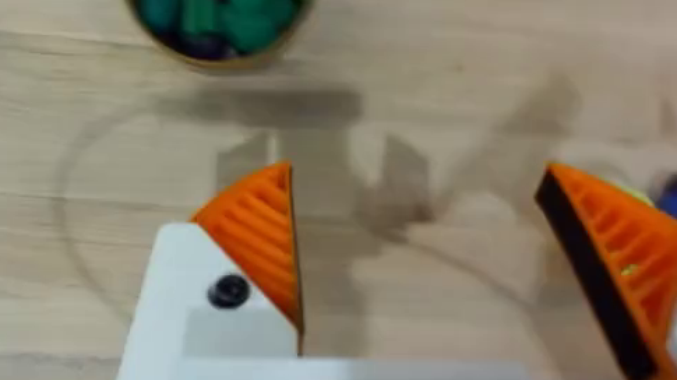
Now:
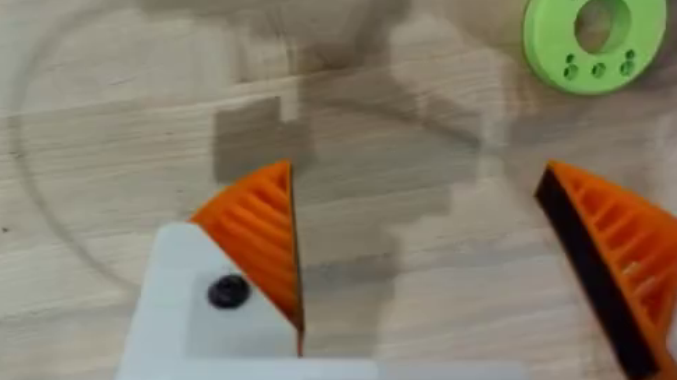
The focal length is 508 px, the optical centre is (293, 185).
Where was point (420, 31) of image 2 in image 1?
[493, 211]
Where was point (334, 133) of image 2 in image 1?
[418, 272]
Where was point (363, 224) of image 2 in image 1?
[427, 347]
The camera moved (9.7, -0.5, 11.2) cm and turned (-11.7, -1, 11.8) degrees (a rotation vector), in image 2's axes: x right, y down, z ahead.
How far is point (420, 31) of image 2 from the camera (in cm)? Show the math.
In image 1: (493, 211)
Lens distortion: small
Without the rotation = (493, 211) rotated by (11.7, 1, -11.8) degrees = (497, 63)
Shift in x = 497 - 420 = 77 px
Pixels from centre = 497 - 293 = 204 px
Depth = (focal length × move right - pixels from centre × move ahead) / shift = (508 × 9.7 - 204 × 11.2) / 77 = (4927.6 - 2284.8) / 77 = 2642.8 / 77 = 34.3 cm
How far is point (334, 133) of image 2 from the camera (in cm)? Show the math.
In image 1: (418, 272)
Lens distortion: small
Without the rotation = (418, 272) rotated by (11.7, 1, -11.8) degrees = (431, 140)
Shift in x = 431 - 334 = 97 px
Pixels from centre = 431 - 293 = 138 px
Depth = (focal length × move right - pixels from centre × move ahead) / shift = (508 × 9.7 - 138 × 11.2) / 97 = (4927.6 - 1545.6) / 97 = 3382 / 97 = 34.9 cm
